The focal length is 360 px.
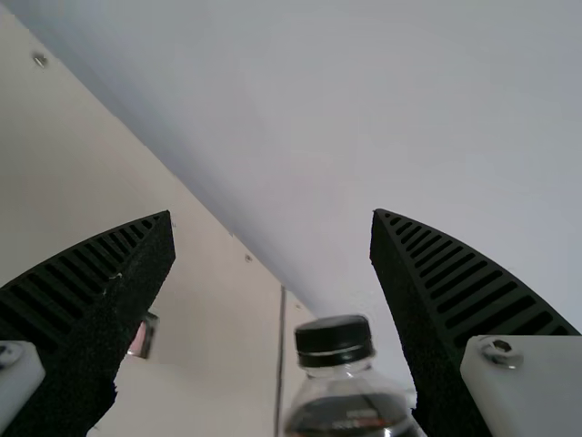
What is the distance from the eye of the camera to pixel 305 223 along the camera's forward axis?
27.55 inches

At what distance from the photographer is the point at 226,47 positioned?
432 mm

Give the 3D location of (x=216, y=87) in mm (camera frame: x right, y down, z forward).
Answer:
(-99, -167, 473)

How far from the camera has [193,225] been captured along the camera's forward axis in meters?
0.570

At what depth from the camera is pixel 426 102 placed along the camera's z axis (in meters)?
0.488

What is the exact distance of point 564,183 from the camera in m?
0.560

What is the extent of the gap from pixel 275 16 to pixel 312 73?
0.087 meters

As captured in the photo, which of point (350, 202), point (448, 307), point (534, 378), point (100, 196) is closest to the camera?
point (534, 378)

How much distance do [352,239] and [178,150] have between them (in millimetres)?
366

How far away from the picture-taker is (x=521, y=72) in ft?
1.483

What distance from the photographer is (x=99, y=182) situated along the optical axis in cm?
41.2

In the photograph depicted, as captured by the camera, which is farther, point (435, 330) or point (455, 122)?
point (455, 122)

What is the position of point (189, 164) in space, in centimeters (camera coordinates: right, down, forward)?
(-16.7, -8.0, 58.4)

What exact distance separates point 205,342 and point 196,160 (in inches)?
11.29

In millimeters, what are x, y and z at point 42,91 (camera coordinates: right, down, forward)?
(-256, -124, 361)

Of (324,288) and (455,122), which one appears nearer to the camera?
(455,122)

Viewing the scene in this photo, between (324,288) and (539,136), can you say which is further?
(324,288)

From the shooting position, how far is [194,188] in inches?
25.09

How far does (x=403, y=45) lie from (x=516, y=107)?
188mm

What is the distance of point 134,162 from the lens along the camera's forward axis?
0.469 m

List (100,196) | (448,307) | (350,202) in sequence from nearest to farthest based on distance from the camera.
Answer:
(448,307), (100,196), (350,202)

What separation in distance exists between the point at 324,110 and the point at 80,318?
0.475 meters

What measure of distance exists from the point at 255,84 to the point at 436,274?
433mm
